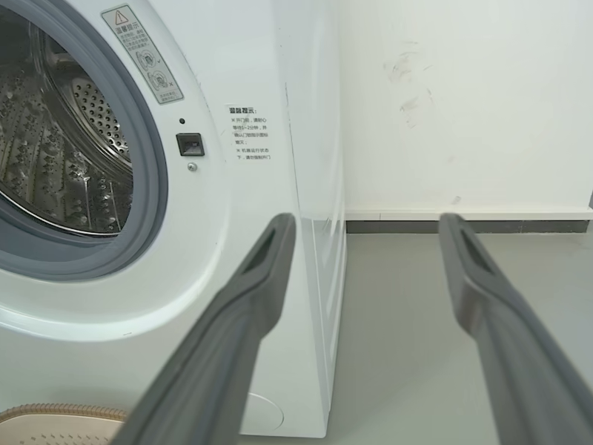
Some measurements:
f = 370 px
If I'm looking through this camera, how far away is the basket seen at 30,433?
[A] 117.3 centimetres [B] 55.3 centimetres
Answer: [B]
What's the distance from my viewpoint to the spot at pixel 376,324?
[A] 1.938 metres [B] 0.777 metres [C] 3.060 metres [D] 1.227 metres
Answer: [B]
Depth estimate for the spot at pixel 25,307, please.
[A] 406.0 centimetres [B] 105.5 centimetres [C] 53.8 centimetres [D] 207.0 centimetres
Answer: [C]
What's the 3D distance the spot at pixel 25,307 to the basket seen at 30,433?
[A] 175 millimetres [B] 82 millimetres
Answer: [A]
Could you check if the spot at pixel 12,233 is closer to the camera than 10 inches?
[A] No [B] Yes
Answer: [A]
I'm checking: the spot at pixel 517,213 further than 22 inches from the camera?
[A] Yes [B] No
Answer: [A]
